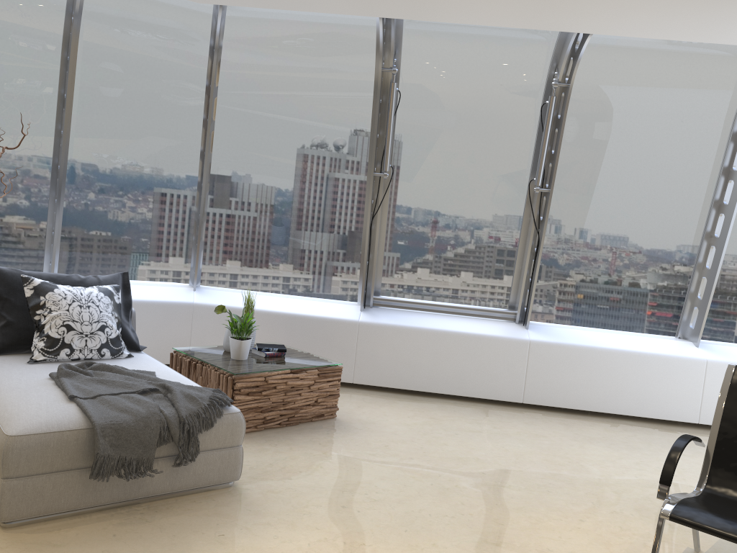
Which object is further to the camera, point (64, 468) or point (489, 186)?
point (489, 186)

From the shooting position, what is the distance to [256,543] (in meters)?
2.84

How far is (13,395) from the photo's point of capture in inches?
125

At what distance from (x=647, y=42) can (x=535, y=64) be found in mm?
859

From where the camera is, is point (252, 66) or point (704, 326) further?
point (704, 326)

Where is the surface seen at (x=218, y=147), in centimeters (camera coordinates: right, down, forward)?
(-139, -119, 593)

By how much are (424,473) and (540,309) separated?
9.01 feet

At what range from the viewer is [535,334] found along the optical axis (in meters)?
5.80

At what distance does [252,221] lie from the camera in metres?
6.14

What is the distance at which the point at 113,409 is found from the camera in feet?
10.1

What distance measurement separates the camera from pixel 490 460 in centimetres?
427

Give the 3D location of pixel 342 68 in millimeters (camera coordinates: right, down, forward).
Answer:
(-229, -1813, 5555)

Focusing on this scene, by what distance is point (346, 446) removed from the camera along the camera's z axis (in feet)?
13.9

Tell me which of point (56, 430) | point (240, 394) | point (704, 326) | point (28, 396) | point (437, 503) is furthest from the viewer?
point (704, 326)

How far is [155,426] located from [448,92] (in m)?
3.82

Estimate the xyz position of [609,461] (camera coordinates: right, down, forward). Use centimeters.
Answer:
(170, 131, 449)

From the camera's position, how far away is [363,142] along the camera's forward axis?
19.0 ft

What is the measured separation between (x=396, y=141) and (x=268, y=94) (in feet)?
4.01

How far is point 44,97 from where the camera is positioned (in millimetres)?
5226

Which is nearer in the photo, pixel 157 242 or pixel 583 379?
pixel 583 379

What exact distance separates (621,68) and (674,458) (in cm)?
362

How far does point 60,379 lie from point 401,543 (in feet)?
6.42

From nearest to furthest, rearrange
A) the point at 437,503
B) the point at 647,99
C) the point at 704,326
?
the point at 437,503
the point at 647,99
the point at 704,326
